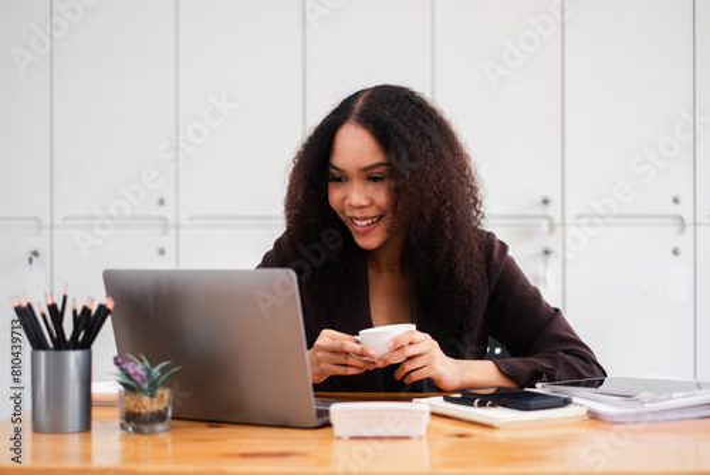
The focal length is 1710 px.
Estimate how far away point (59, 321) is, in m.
2.035
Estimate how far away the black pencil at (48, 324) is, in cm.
203.5
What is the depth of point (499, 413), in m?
2.084
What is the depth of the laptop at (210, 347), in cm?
207.0
